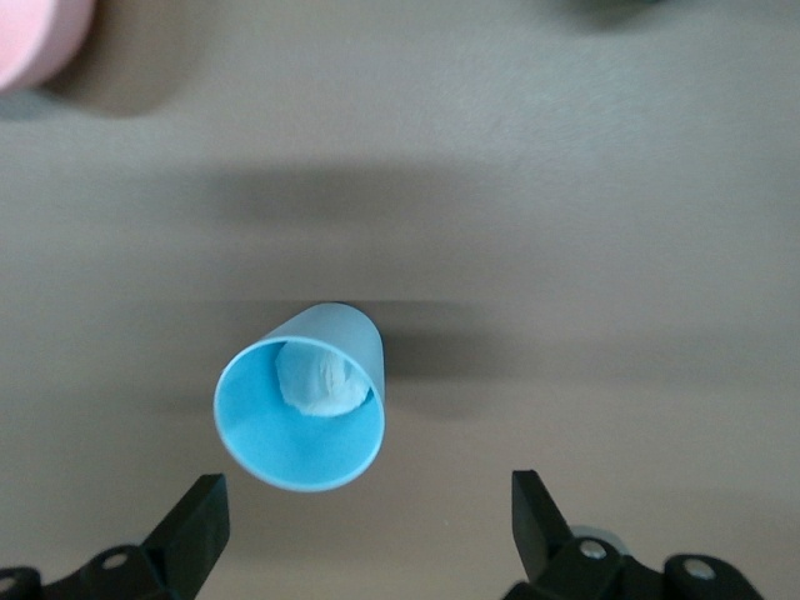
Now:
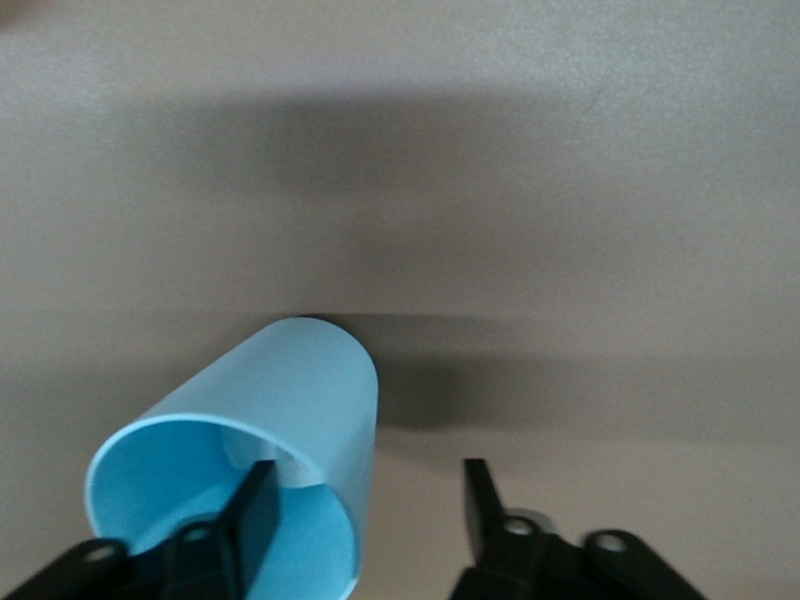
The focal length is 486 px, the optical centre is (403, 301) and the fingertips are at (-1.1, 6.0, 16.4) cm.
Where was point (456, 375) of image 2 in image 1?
[436, 342]
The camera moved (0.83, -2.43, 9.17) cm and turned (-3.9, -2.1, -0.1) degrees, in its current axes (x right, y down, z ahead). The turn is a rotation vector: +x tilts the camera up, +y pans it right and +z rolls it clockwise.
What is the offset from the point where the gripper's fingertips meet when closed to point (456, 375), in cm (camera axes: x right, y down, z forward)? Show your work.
In image 1: (436, 342)
Lens distortion: small
Corrected for the turn = (436, 342) rotated by (3.9, 2.1, 0.1) degrees = (454, 309)
Shift in y = 309 - 375 = -66 px
Pixels from centre = 309 - 301 = 8 px
Depth = (focal length · move down - pixels from centre · move ahead) / shift = (486 · (-2.43) - 8 · 9.17) / (-66) = (-1180.98 - 73.36) / (-66) = -1254.34 / (-66) = 19.0 cm
Right of the camera = (x - centre x) · depth / focal length = (456 - 403) · 19.0 / 486 = 2.1 cm
Down from the camera = (y - centre y) · depth / focal length = (375 - 301) · 19.0 / 486 = 2.9 cm
Offset = (right, down, depth) - fingertips = (2.1, 2.9, 19.0) - (-1.1, 6.0, 16.4) = (3.2, -3.1, 2.6) cm
Between the fingers? no
